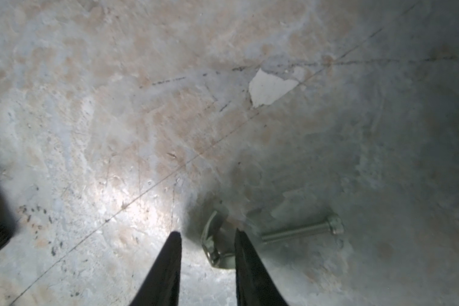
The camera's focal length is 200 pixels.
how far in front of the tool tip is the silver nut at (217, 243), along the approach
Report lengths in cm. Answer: 0.6 cm along the approach axis.
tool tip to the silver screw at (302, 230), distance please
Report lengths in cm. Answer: Looks like 4.9 cm.
